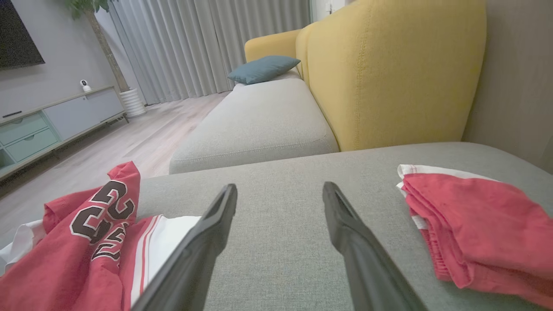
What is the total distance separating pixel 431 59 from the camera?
450mm

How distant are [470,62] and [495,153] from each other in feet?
0.70

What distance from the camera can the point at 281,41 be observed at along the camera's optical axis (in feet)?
8.27

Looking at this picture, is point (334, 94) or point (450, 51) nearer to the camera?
point (450, 51)

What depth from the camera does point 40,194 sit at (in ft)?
4.71

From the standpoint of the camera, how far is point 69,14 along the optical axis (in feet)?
7.94

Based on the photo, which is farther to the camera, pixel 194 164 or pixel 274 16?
pixel 274 16

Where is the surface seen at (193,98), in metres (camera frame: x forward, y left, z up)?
(3.588, 1.415, 1.262)

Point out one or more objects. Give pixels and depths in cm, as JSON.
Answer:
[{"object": "jersey", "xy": [78, 259], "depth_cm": 24.6}, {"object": "folded red garment", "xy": [475, 220], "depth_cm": 19.7}]

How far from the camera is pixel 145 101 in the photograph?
3794 mm

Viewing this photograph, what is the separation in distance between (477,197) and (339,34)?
1.715 feet

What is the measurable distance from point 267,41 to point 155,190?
2666 mm

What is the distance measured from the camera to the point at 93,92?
2.35 meters

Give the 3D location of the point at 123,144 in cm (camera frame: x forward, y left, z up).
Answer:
(208.1, 152.8, 28.9)

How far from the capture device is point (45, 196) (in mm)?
1408

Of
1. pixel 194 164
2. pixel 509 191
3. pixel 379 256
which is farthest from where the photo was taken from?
pixel 194 164

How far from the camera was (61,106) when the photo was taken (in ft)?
6.53

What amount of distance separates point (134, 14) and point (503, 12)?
427.1 centimetres
